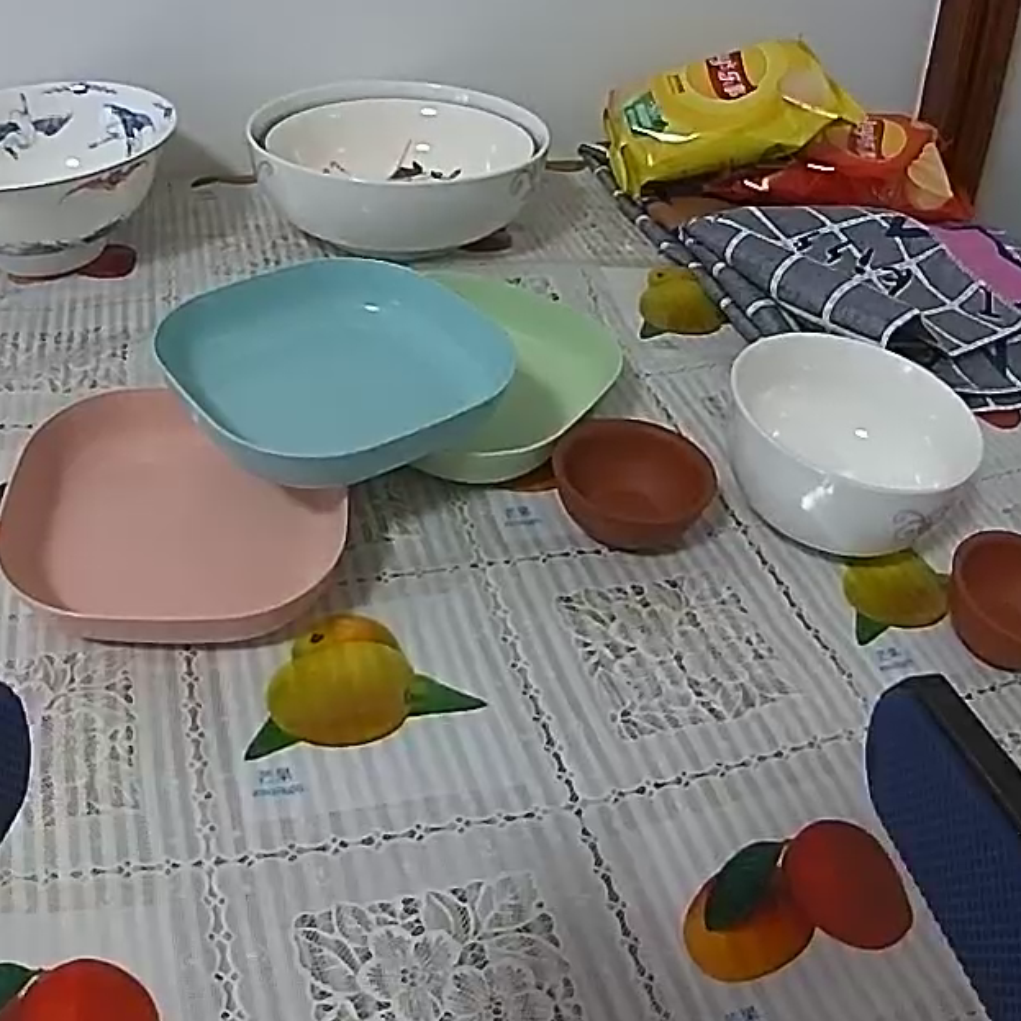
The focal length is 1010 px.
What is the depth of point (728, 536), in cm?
44.3
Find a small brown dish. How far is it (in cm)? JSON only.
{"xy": [635, 487], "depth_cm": 45.0}
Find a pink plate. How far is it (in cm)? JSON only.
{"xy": [135, 531], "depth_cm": 41.5}
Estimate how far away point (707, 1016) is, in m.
0.259
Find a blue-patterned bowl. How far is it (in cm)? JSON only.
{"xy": [53, 146], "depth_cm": 65.1}
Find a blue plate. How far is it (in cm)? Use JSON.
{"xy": [344, 369], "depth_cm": 46.4}
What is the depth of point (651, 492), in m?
0.448
